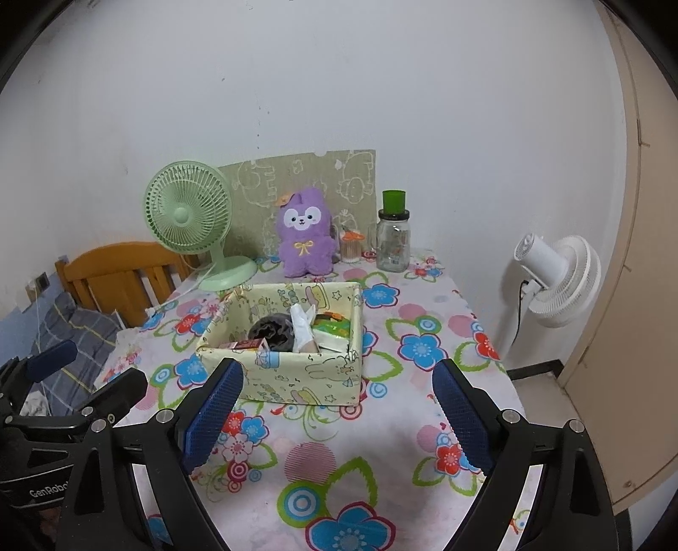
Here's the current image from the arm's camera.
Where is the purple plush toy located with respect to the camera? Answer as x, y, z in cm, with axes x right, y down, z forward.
(-6.8, -10.2, 59.3)
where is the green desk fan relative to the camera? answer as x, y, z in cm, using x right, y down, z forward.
(-30.4, -18.3, 44.4)
